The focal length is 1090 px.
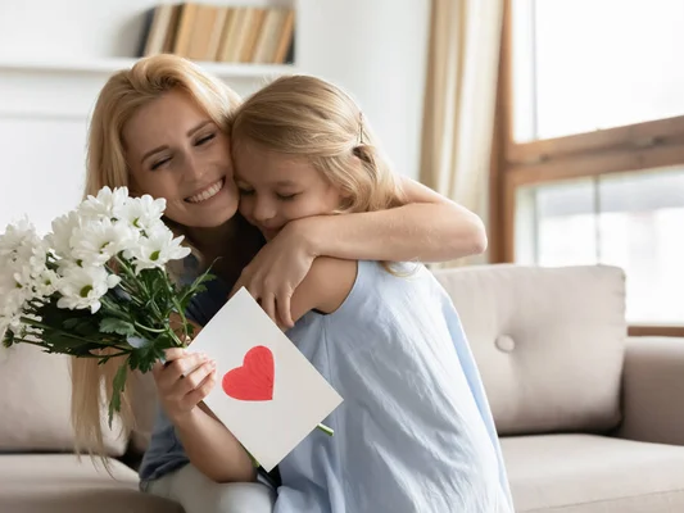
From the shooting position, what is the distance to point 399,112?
3815 millimetres

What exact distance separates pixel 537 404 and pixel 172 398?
3.85ft

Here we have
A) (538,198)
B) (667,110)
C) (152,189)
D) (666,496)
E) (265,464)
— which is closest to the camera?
(265,464)

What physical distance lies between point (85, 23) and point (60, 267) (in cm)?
269

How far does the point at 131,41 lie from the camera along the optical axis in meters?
3.67

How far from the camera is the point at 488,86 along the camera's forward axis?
11.6ft

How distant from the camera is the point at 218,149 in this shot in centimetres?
151

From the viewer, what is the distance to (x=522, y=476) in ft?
5.84

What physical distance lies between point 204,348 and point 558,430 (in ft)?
4.13

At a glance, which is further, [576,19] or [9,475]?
[576,19]

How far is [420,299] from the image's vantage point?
1.45 meters

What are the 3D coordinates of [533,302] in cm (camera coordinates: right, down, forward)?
(40, 10, 229)

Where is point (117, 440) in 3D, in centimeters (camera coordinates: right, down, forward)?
(-42, 35, 204)

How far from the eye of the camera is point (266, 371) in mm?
1253

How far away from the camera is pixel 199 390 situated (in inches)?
48.0

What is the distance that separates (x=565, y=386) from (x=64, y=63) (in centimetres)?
202

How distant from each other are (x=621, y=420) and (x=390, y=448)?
3.56ft

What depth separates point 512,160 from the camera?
3670 mm

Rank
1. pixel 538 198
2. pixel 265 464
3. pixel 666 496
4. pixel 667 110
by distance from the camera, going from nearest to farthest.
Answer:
1. pixel 265 464
2. pixel 666 496
3. pixel 667 110
4. pixel 538 198

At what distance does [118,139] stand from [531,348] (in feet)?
3.50

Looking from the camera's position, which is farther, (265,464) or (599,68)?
(599,68)

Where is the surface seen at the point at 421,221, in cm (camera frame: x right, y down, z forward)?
(11, -5, 150)

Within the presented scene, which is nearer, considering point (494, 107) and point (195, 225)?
point (195, 225)
